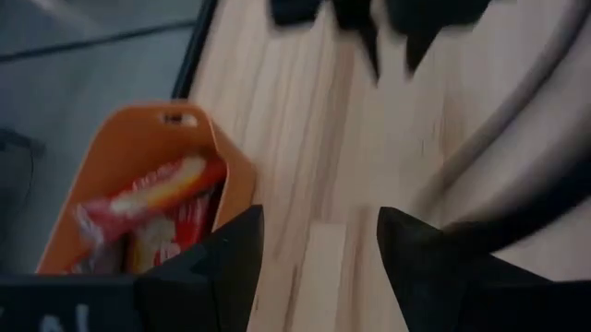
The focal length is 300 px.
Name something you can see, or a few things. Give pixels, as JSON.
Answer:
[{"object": "basket", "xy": [137, 172]}]

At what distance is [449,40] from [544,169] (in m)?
0.180

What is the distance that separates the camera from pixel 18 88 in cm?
262.5

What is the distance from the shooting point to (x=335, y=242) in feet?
1.076

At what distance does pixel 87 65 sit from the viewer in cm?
234.0

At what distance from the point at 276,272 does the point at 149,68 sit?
6.953 feet

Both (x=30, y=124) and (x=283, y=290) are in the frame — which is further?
(x=30, y=124)

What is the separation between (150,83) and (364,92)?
1979 millimetres

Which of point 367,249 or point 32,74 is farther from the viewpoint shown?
point 32,74

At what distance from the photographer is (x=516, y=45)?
323mm

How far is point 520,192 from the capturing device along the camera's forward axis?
0.913 ft

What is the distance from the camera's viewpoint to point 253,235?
87mm

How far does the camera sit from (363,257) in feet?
1.023

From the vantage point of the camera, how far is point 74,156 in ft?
6.595

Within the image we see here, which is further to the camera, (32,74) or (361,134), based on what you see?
(32,74)

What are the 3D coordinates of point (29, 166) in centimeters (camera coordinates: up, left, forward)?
(1.5, 196.4, 216.3)

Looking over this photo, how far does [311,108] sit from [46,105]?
2846mm

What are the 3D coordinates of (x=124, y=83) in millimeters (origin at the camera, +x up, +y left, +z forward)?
(598, 1217, 2081)
